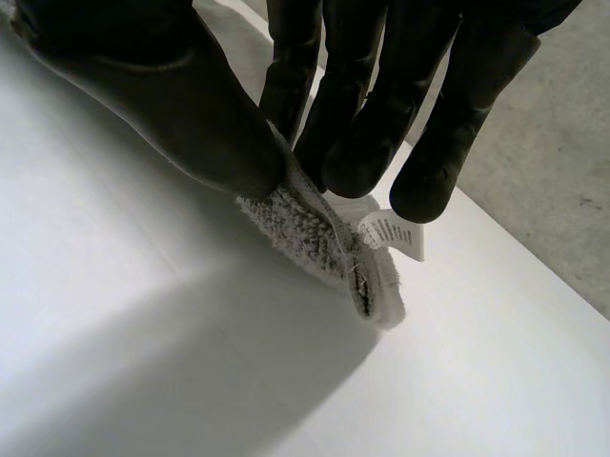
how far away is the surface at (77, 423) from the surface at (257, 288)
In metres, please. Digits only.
0.113
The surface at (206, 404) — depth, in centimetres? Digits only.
17.5
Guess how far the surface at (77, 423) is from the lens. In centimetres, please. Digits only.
14.7
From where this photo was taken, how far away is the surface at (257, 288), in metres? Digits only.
0.233
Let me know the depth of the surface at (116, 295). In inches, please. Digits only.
7.4
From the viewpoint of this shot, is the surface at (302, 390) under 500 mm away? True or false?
True.
